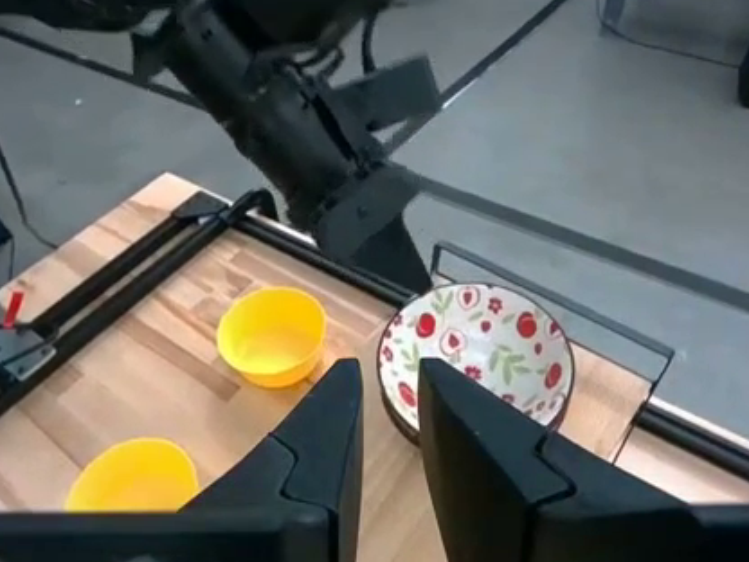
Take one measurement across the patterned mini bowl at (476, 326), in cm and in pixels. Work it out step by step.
Physical size ~ 12.1 cm
Edges: (378, 368), (570, 348)
Apparent size = sqrt((570 - 378)**2 + (368 - 348)**2) = 193 px
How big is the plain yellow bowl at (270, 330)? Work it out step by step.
Physical size ~ 11.6 cm
Edges: (216, 338), (323, 338)
Apparent size = 323 - 216 = 107 px
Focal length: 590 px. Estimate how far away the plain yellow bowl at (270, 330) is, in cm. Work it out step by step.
Depth = focal length * physical size / apparent size = 590 * 11.6 / 107 = 64.0 cm
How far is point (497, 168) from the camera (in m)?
2.335
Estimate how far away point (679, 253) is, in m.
1.936
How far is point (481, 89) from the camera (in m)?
2.741
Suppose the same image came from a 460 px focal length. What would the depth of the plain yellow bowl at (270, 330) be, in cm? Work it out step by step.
Depth = focal length * physical size / apparent size = 460 * 11.6 / 107 = 49.9 cm
